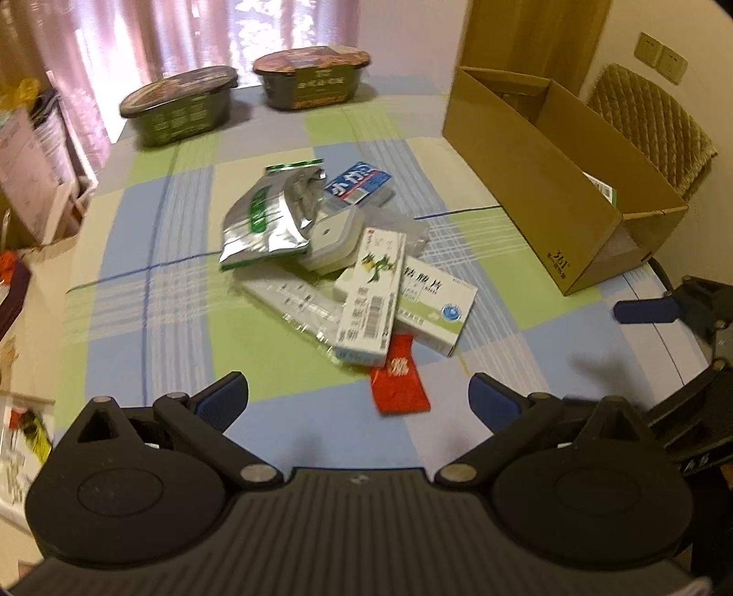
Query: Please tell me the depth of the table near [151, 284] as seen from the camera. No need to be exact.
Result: 33 centimeters.
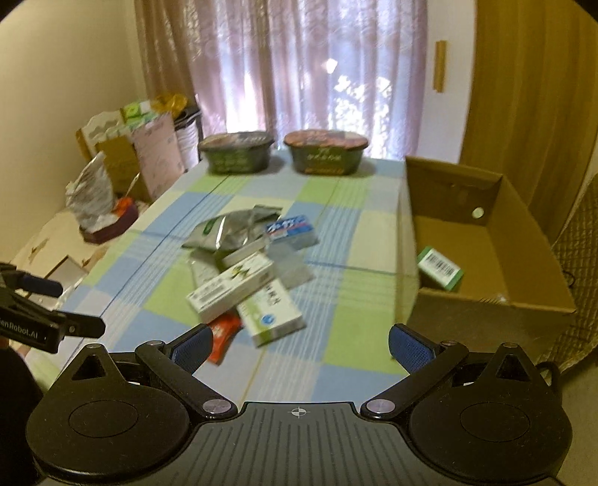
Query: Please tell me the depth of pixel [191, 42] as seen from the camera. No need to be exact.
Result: 121 centimeters.
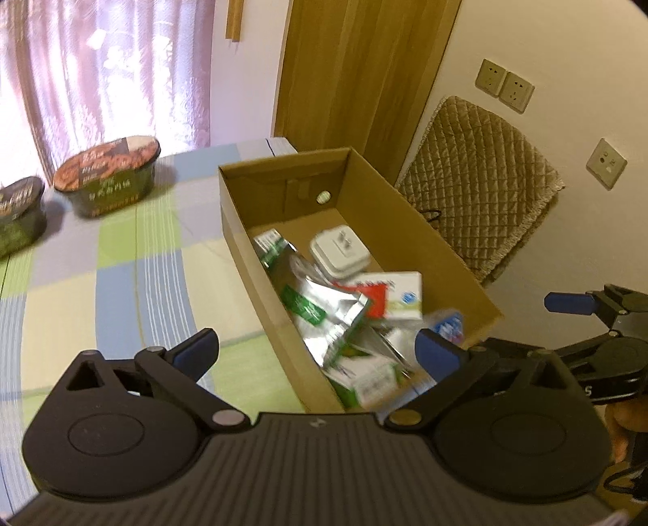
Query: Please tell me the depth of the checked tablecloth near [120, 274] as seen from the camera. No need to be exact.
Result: 39 centimeters.
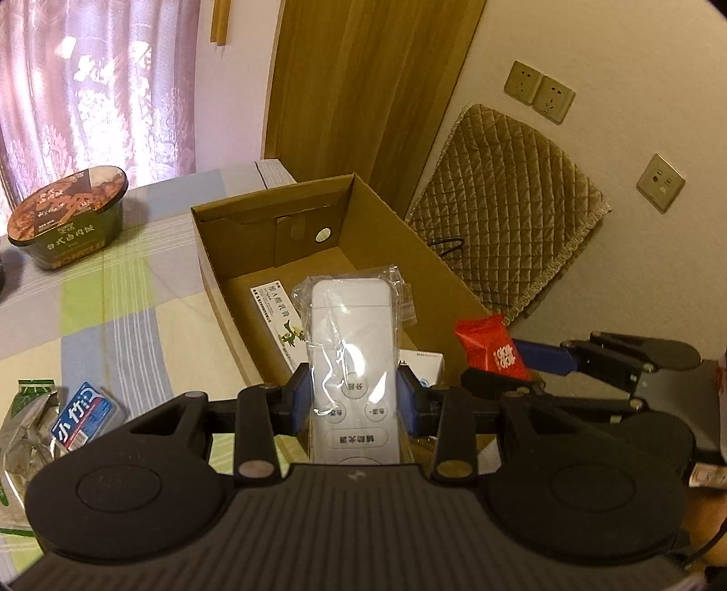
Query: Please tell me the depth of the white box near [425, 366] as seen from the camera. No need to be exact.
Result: 34 centimeters.
